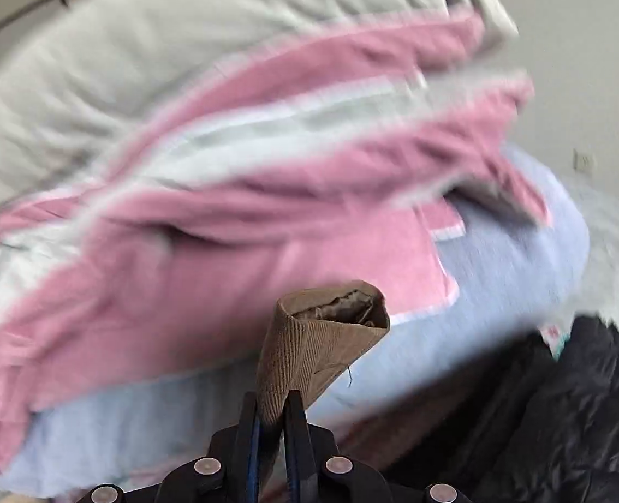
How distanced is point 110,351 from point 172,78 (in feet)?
0.765

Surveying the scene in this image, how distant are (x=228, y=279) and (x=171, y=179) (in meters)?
0.098

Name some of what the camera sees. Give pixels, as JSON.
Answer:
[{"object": "black puffer jacket", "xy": [601, 448]}]

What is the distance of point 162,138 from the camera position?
192 millimetres

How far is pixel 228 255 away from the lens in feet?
0.829

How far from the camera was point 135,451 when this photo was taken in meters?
0.330

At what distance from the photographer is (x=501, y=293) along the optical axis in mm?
297

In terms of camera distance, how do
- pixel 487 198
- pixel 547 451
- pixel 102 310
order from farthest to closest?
pixel 487 198
pixel 102 310
pixel 547 451

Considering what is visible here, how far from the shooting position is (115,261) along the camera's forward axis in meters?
0.211

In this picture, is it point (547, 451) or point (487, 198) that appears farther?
point (487, 198)

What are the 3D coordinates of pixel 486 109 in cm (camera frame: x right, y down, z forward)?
(13.5, -11.4, 21.7)

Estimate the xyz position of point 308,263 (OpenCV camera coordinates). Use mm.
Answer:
(-1, 9, 256)

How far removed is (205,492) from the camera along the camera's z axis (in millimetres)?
63

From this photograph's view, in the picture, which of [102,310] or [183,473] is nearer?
[183,473]

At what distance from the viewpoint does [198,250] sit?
0.829 feet

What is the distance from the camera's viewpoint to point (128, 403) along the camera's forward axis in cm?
33.4

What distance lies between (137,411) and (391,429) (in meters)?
0.308

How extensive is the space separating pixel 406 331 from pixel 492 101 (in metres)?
0.214
